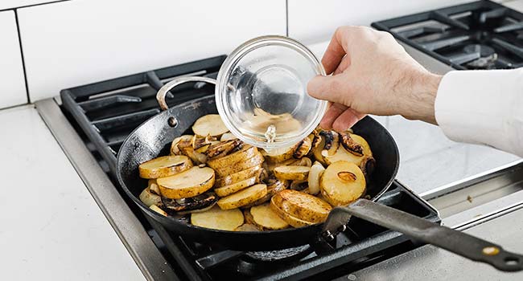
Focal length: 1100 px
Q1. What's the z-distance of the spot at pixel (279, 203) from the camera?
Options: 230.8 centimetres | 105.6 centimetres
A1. 105.6 centimetres

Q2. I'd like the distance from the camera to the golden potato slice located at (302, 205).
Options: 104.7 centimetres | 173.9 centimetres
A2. 104.7 centimetres

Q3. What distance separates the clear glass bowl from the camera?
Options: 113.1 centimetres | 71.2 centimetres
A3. 113.1 centimetres

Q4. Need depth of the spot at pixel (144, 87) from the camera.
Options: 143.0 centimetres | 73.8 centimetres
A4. 143.0 centimetres

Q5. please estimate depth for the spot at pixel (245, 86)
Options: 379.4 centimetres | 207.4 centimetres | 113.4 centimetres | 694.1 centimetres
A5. 113.4 centimetres

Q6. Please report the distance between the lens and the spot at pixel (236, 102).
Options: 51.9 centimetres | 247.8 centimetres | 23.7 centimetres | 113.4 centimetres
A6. 113.4 centimetres

